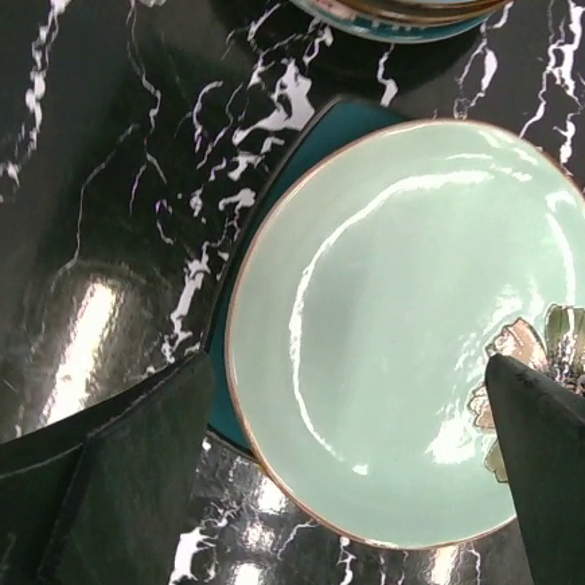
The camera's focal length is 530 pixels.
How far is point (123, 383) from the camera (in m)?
0.271
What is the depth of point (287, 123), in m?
0.297
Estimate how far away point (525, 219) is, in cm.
25.2
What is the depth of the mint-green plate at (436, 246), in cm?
24.1
